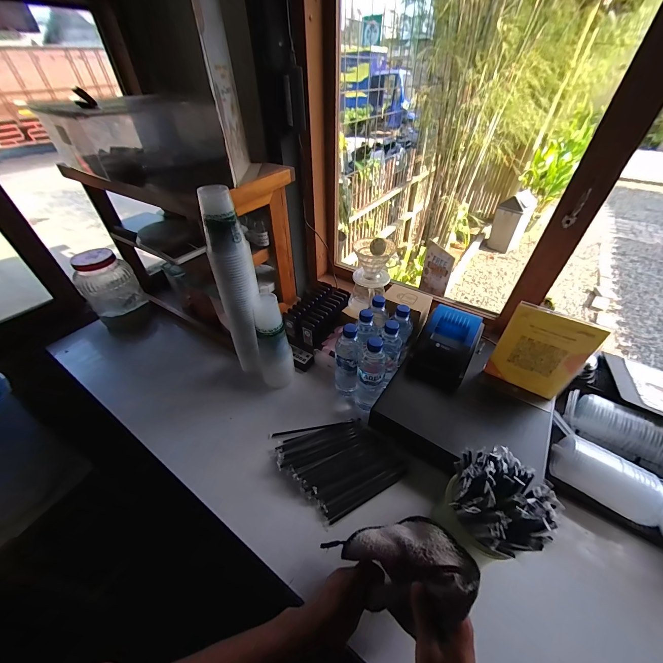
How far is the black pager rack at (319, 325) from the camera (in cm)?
87.9
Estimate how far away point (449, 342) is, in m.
0.63
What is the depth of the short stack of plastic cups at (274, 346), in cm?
71.2
